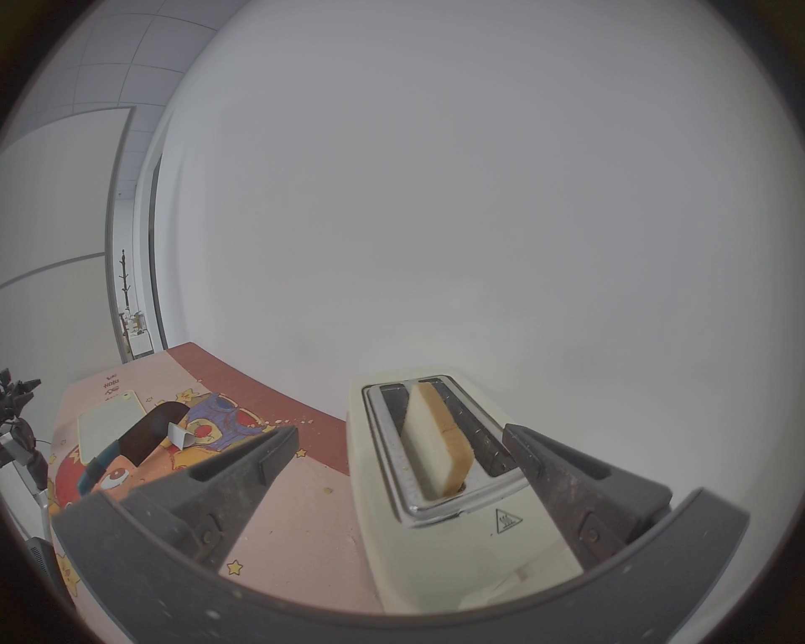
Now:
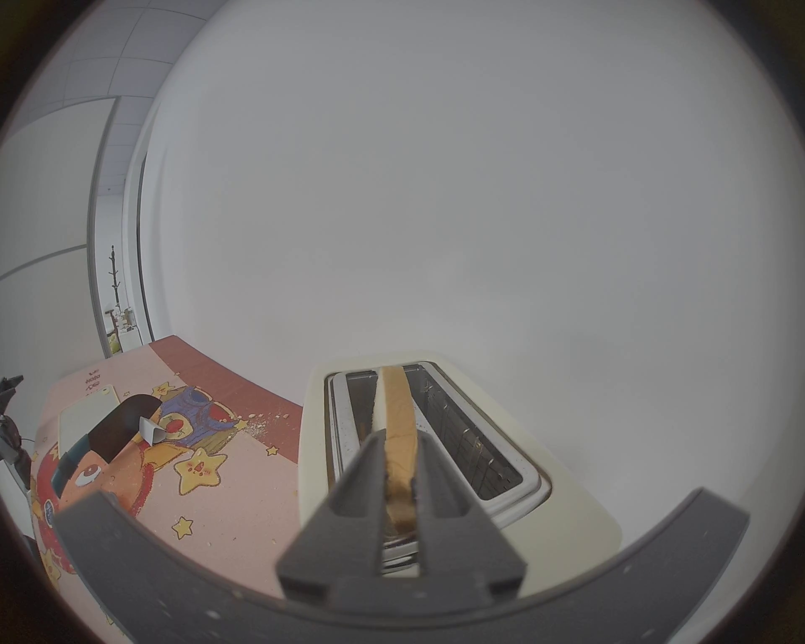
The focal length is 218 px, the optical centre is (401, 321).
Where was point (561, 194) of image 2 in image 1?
[559, 234]
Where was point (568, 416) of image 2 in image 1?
[563, 422]
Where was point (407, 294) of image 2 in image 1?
[427, 318]
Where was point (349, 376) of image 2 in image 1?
[381, 388]
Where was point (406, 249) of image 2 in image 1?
[427, 279]
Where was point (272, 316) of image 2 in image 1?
[300, 331]
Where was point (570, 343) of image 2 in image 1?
[564, 359]
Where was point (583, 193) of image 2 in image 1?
[578, 233]
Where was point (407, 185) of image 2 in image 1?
[428, 223]
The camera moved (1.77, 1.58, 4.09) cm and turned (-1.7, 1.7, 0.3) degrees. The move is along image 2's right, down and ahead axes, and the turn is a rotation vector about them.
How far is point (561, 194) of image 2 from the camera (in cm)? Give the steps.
Same point in image 1: (559, 234)
Lens distortion: too large to triangulate
Depth ≈ 14.9 cm
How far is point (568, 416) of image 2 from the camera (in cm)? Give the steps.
Same point in image 1: (563, 422)
Lens distortion: too large to triangulate
Depth ≈ 18.8 cm
